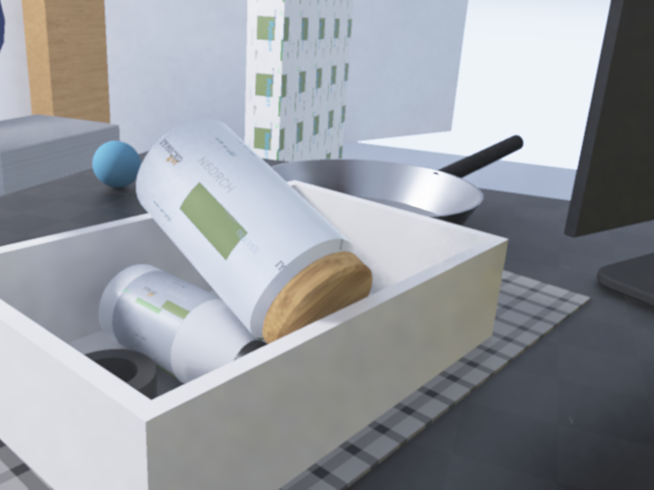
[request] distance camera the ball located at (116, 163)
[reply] The ball located at (116, 163) sits about 75.7 cm away.
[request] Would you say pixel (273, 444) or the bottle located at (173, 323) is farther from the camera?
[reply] The bottle located at (173, 323) lies farther out.
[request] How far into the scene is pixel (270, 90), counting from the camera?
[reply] That's 205.0 cm.
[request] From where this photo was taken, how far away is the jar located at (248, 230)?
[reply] Looks like 33.1 cm.
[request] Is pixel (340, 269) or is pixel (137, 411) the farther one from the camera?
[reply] The more distant is pixel (340, 269).
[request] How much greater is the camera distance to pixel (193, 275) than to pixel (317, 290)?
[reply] Pixel (193, 275) is 17.7 cm farther back.
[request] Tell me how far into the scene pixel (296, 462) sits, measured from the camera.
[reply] 31.6 cm, roughly.
